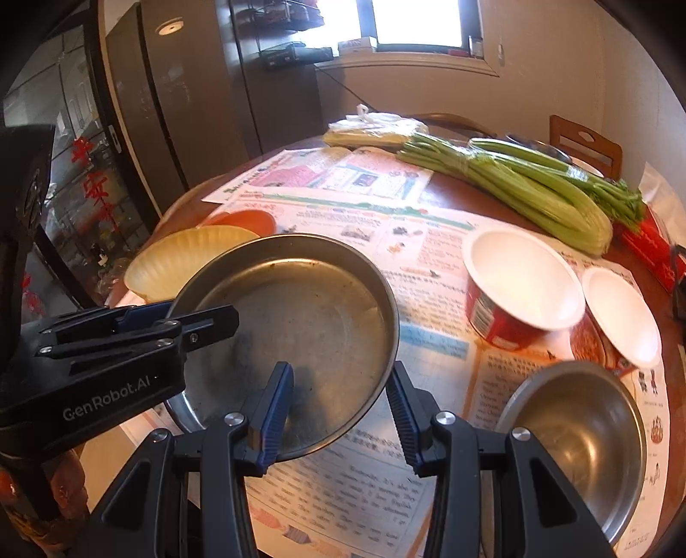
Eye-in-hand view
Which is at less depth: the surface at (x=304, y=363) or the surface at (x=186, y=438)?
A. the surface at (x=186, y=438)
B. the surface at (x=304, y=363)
A
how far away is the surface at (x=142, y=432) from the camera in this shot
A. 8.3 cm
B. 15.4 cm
B
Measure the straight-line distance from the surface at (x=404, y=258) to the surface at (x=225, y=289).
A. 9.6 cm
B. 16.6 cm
B
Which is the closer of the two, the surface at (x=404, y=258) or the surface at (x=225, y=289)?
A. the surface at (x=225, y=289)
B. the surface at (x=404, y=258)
A
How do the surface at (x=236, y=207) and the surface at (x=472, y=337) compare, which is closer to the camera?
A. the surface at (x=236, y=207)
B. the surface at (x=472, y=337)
B
